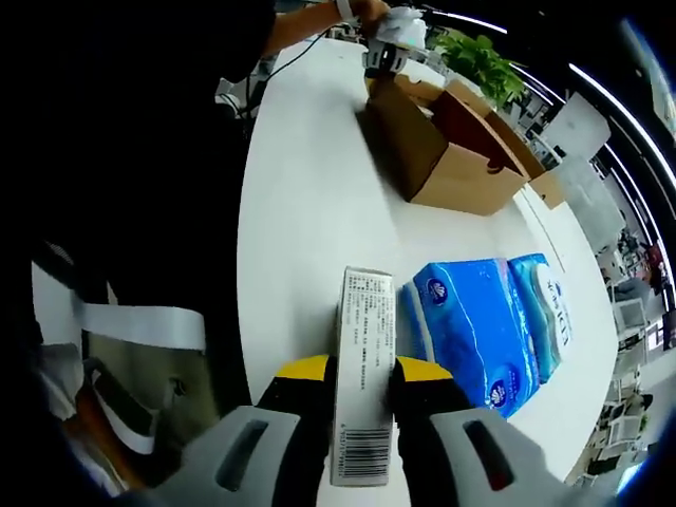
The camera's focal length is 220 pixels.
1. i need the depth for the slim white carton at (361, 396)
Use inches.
Roughly 3.3 in.
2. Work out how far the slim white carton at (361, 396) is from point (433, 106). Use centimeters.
That's roughly 52.5 cm.
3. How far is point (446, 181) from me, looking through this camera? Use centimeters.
Depth: 22.5 cm.
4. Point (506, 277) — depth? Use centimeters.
Somewhere near 16.3 cm.
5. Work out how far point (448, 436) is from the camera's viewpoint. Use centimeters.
Estimated at 4.5 cm.
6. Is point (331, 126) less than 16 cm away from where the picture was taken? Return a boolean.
false
